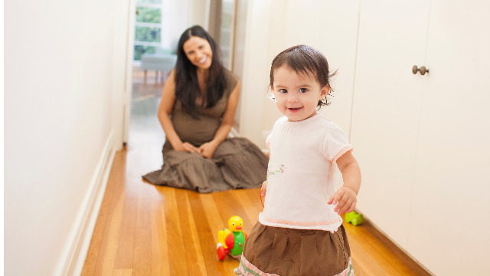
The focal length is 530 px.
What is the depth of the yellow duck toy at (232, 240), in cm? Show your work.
Opposite edges: (234, 215), (234, 258)
Actual span ~ 15.4 cm
Apparent span = 258 - 215 = 43 px
Depth = focal length * actual span / apparent span = 530 * 15.4 / 43 = 189.8 cm
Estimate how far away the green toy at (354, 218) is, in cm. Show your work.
Opposite edges: (344, 218), (363, 218)
Actual span ~ 8.4 cm
Apparent span = 363 - 344 = 19 px
Depth = focal length * actual span / apparent span = 530 * 8.4 / 19 = 234.3 cm
